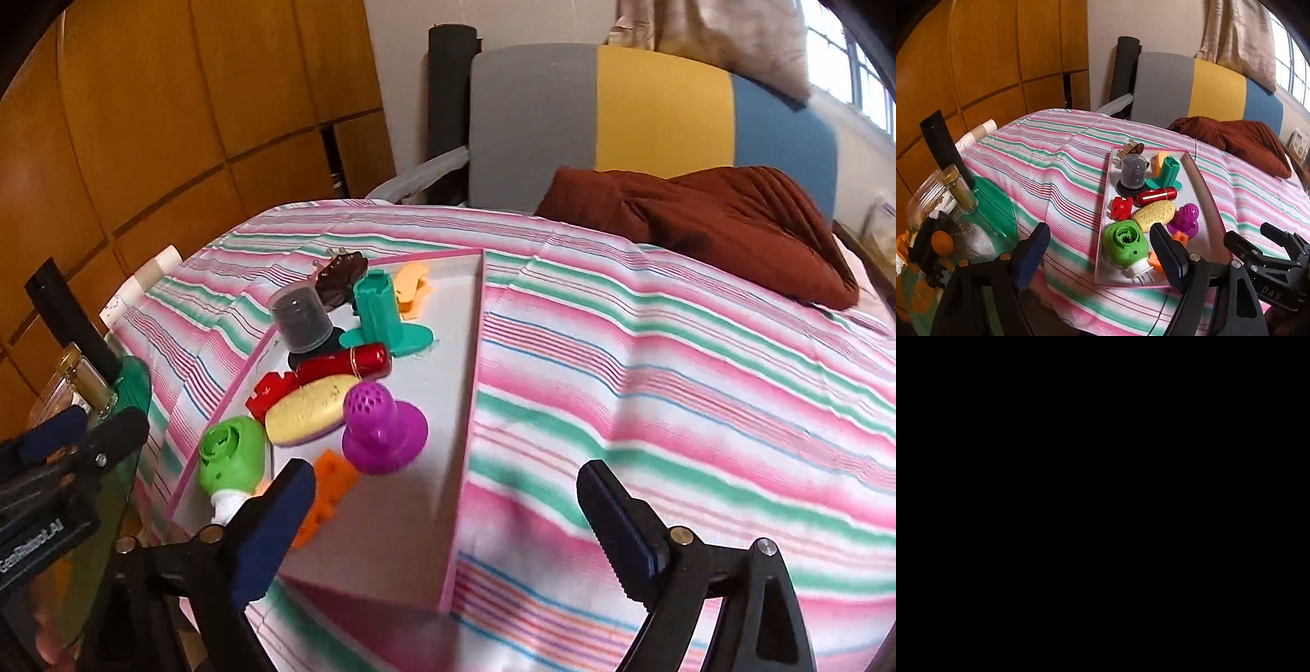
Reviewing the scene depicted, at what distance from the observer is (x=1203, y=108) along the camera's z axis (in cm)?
74.9

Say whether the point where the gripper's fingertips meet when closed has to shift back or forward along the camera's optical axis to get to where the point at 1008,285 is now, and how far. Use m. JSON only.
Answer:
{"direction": "back", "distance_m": 0.081}

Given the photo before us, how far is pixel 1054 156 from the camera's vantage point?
37.4 cm

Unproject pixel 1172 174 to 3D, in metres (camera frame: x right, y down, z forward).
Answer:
(0.122, -0.010, 0.248)

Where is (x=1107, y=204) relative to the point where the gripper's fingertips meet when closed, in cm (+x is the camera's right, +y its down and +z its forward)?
(1.3, 0.4, 13.0)

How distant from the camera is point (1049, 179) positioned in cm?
30.1

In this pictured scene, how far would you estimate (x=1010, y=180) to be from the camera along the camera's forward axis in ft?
1.01

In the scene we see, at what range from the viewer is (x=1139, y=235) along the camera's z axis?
18.1 cm

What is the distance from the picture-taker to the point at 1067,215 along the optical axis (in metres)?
0.25

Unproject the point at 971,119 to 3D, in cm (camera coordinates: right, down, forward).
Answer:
(-57.5, -27.4, 50.2)

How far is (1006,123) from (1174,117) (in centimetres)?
98.7

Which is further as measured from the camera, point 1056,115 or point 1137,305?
point 1056,115

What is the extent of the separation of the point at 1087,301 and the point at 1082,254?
67 mm

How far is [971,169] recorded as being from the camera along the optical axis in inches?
14.29

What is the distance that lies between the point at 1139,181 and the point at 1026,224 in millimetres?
198

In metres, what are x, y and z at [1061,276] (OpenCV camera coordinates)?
(-0.049, 0.125, 0.176)

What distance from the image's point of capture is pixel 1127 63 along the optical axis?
2.954 feet

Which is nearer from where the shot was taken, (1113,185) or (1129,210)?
(1129,210)

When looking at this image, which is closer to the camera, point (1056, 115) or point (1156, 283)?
point (1156, 283)

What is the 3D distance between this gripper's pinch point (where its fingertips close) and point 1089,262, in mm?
97

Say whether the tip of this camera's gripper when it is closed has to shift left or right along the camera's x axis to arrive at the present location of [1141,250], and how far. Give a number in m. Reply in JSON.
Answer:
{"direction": "right", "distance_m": 0.048}

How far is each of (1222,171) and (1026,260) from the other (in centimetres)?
44.3

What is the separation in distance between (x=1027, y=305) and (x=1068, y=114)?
648 mm

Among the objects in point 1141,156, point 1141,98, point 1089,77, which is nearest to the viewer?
point 1141,156

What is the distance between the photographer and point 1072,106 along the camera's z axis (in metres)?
1.15

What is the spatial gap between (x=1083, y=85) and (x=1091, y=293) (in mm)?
1444

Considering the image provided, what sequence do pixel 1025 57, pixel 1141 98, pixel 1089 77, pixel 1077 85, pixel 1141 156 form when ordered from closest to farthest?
pixel 1141 156 < pixel 1025 57 < pixel 1141 98 < pixel 1077 85 < pixel 1089 77
